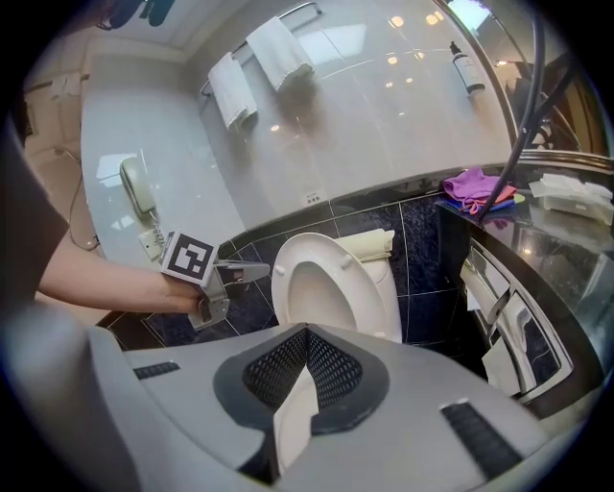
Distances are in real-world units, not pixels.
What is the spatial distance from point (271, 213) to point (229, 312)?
0.472m

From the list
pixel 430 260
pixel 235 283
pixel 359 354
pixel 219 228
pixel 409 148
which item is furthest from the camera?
pixel 219 228

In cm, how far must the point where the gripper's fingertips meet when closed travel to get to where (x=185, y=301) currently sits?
17.9

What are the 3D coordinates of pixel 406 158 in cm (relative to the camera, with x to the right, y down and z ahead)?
(29.4, -27.8, 34.2)

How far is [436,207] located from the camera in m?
0.364

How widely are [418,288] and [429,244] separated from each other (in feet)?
0.669

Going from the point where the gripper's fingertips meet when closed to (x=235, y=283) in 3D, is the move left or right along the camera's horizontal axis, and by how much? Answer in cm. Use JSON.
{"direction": "left", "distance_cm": 12.4}

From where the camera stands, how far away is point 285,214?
59.0 cm

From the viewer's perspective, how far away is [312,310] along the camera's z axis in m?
0.453

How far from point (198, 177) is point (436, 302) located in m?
1.193

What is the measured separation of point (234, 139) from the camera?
0.499 meters

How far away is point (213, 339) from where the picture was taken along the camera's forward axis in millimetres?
468

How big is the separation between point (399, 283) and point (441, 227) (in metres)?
0.277

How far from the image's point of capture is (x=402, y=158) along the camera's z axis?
1.138 ft

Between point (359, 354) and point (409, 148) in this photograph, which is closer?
point (359, 354)

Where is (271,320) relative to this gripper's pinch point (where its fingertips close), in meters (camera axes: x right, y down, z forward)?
(-0.199, 0.345, 0.662)

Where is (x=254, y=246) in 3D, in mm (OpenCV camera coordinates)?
(-285, -23, 747)

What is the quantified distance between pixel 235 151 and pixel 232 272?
1.928ft

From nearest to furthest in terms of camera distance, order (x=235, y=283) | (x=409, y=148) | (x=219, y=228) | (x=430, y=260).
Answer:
(x=235, y=283), (x=409, y=148), (x=430, y=260), (x=219, y=228)

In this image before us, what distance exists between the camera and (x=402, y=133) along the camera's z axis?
1.020 ft

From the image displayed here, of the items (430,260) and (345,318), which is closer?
(345,318)

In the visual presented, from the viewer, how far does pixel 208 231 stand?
0.541 m

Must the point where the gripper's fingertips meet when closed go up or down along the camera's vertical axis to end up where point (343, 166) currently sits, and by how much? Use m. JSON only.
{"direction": "up", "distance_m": 0.326}

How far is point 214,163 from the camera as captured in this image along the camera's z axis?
22.77 inches

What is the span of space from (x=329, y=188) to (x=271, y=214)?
27.6 cm

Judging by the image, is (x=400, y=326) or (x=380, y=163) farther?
(x=400, y=326)

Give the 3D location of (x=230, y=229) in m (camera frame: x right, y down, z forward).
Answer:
(-0.369, -0.103, 0.639)
